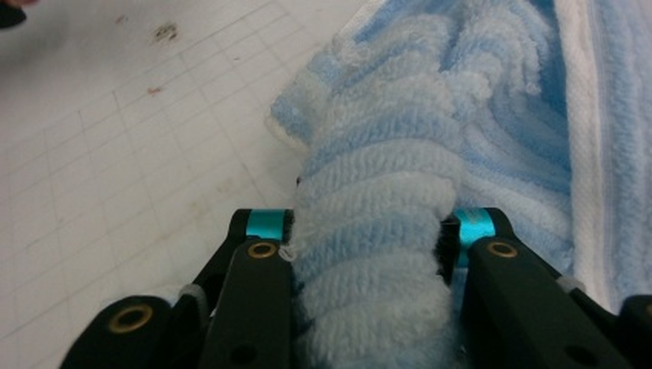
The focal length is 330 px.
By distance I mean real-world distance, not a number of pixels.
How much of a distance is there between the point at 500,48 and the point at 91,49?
255mm

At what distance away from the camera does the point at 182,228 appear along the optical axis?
0.146 meters

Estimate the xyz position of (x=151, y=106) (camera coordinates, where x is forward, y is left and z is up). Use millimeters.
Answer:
(190, 99, 45)

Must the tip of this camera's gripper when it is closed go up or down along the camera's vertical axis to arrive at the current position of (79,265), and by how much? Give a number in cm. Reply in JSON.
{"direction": "down", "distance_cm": 2.7}

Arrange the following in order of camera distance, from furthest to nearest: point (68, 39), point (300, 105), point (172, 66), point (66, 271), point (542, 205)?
point (68, 39) → point (172, 66) → point (66, 271) → point (300, 105) → point (542, 205)

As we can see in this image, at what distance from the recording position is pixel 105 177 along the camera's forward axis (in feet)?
0.554

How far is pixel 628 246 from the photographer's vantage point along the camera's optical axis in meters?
0.106

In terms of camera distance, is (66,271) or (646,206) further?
(66,271)

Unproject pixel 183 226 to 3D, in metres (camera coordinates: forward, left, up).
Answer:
(0.146, 0.062, -0.018)

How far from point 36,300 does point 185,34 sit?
0.169 metres

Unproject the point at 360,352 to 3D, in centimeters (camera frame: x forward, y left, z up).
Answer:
(6.4, -0.7, -3.2)

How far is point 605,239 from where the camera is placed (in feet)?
0.351

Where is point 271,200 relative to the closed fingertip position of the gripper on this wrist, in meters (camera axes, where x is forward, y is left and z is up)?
(0.031, 0.032, 0.002)

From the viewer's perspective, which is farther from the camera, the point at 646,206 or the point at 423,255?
the point at 646,206

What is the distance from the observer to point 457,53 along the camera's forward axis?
0.115 metres

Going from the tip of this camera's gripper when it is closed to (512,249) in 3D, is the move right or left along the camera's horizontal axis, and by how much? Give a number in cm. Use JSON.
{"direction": "right", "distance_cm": 3.1}

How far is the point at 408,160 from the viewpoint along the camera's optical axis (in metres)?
0.086

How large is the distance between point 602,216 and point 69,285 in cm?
20.7

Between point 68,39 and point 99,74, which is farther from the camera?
point 68,39

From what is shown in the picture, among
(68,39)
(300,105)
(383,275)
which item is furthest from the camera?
(68,39)

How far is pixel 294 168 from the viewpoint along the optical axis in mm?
149

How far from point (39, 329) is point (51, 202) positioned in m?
0.064

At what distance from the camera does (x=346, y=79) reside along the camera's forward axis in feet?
0.380

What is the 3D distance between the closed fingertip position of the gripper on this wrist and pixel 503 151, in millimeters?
56

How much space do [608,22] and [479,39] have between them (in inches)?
1.47

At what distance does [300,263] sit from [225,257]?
18 millimetres

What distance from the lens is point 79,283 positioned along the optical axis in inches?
5.58
